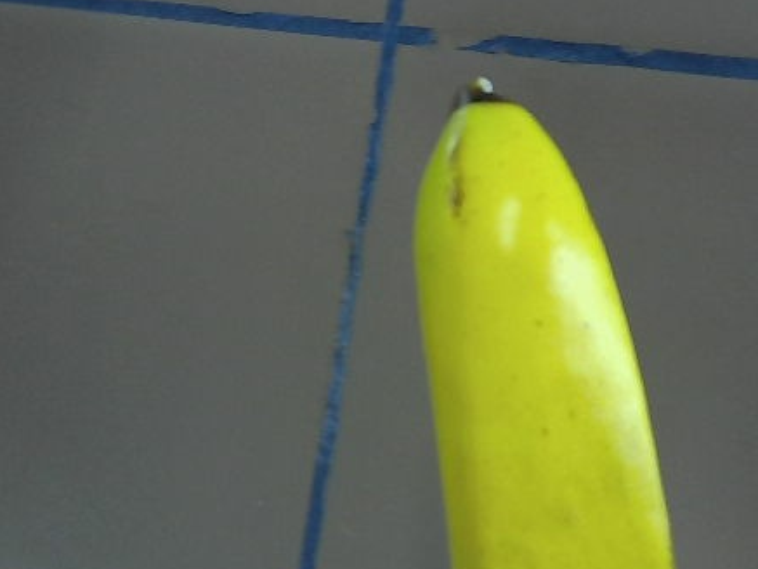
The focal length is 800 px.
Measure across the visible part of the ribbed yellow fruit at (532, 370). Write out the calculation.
True size ≈ 3.5 cm
Opposite edges: (431, 384), (635, 357)
Apparent size = √((635 - 431)² + (384 - 357)²) = 206 px
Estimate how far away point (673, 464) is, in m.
0.382
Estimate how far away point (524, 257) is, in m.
0.136
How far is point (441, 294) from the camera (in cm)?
14.0
